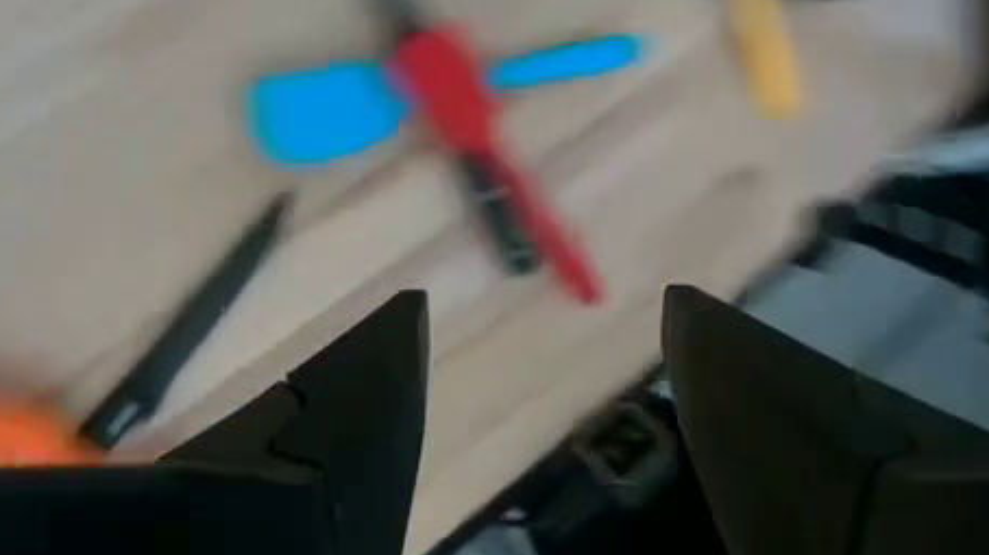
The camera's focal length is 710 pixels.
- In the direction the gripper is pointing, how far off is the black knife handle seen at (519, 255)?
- Something like 9.6 in.
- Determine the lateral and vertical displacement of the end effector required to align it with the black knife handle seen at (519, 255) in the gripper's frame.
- Go 0.5 in right and 4.2 in down.
